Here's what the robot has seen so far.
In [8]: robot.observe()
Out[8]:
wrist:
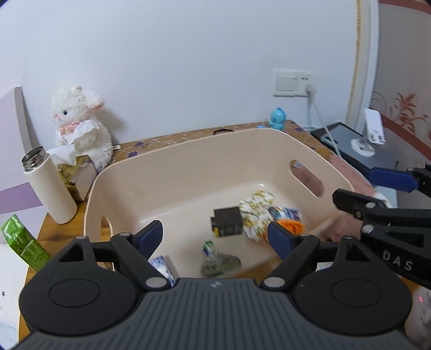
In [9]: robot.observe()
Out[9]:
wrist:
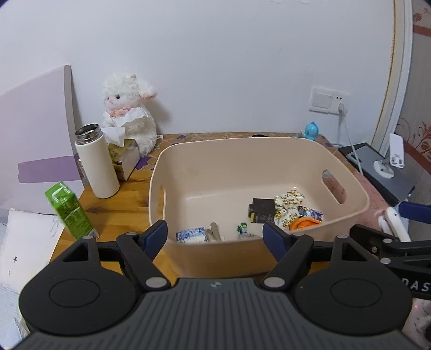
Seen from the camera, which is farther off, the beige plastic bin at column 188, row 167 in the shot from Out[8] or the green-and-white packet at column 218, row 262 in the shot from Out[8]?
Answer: The beige plastic bin.
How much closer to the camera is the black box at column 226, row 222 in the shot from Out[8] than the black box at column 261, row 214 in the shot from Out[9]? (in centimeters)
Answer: 4.5 cm.
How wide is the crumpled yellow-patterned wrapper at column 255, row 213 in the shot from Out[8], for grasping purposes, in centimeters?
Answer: 4.5 cm.
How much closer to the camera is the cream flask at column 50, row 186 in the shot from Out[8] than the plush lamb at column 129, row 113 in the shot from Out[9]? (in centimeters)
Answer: 18.5 cm.
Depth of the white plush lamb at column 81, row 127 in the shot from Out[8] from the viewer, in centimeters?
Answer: 37.5 cm.
